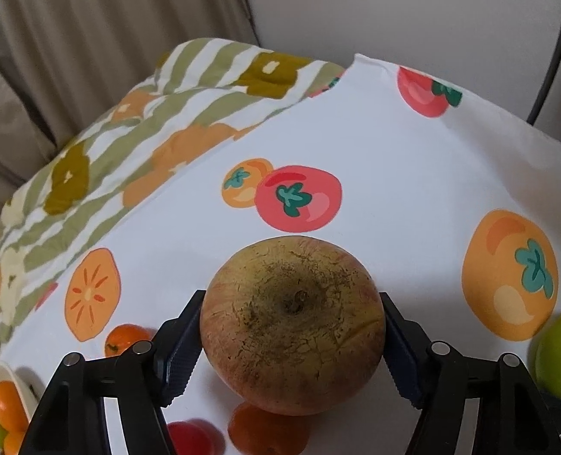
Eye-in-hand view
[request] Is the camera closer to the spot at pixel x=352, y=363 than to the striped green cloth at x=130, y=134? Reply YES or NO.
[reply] YES.
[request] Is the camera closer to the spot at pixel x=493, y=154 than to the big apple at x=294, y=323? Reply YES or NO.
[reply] NO.
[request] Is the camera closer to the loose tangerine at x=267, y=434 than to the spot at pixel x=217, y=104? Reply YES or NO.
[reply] YES.
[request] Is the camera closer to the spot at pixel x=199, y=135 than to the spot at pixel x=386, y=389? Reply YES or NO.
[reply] NO.
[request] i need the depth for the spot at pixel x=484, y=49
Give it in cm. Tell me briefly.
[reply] 35.4cm or so.
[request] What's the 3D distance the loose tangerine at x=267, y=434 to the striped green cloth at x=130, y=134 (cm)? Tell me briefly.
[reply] Close to 70.4cm.
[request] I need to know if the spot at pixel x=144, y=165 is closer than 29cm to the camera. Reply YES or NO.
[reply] NO.
